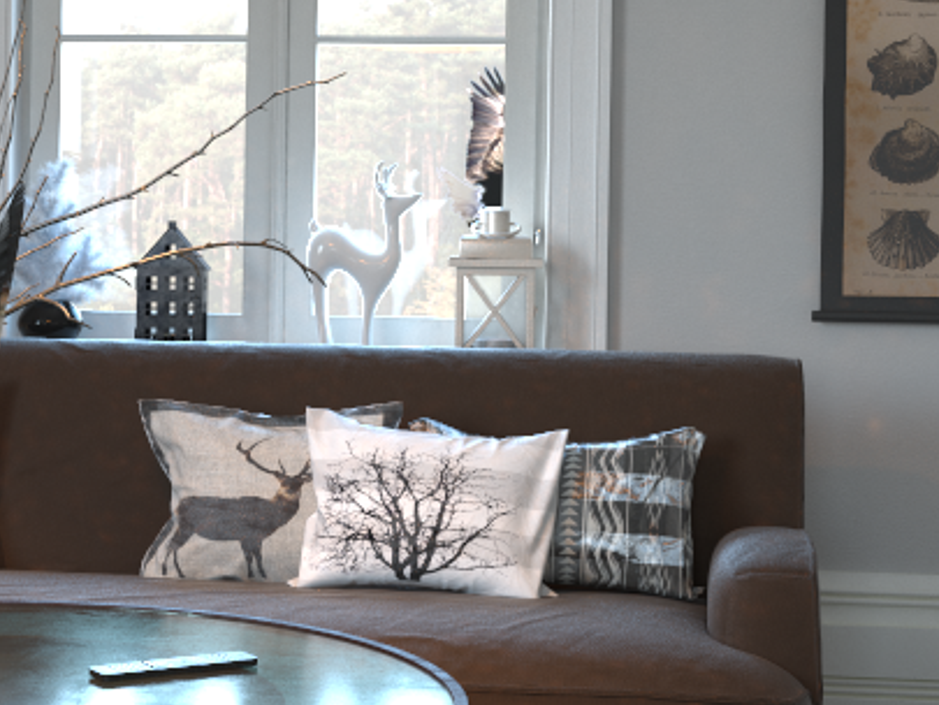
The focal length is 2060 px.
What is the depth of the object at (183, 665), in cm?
251.3
